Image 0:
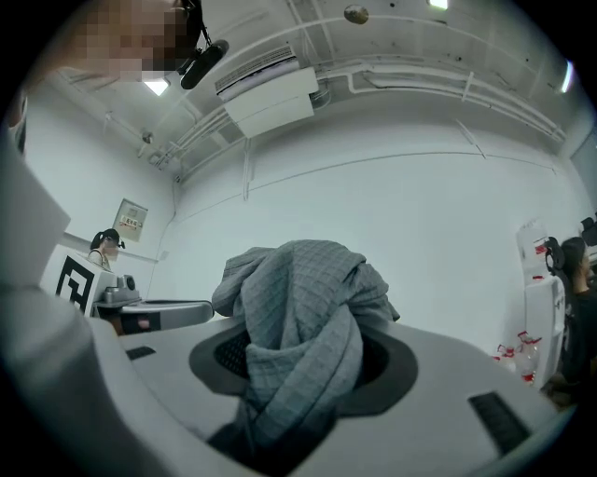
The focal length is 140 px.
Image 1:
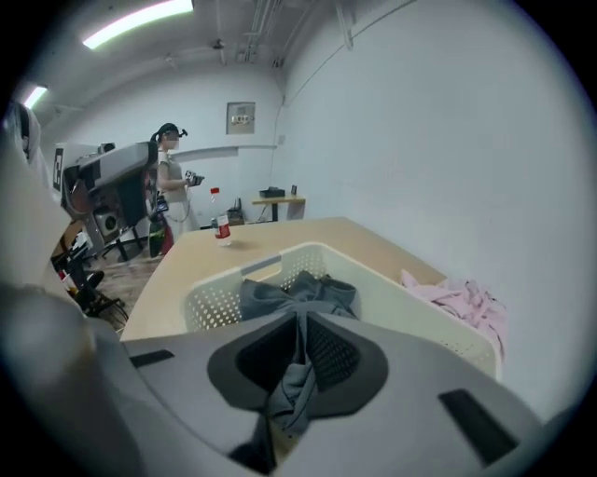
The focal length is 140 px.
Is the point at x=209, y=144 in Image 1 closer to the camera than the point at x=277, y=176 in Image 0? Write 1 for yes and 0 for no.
0
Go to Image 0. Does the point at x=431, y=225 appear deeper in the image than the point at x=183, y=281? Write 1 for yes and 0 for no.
0
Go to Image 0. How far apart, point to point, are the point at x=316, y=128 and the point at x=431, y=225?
1.62 m
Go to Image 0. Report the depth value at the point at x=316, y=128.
1.48 m
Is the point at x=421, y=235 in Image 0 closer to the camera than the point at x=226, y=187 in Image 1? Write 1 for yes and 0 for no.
1
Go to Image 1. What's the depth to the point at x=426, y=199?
0.47 m
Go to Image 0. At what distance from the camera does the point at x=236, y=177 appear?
1.65 m
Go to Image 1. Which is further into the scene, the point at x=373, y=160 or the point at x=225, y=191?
the point at x=225, y=191
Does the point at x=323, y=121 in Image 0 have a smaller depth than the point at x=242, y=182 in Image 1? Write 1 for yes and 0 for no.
1
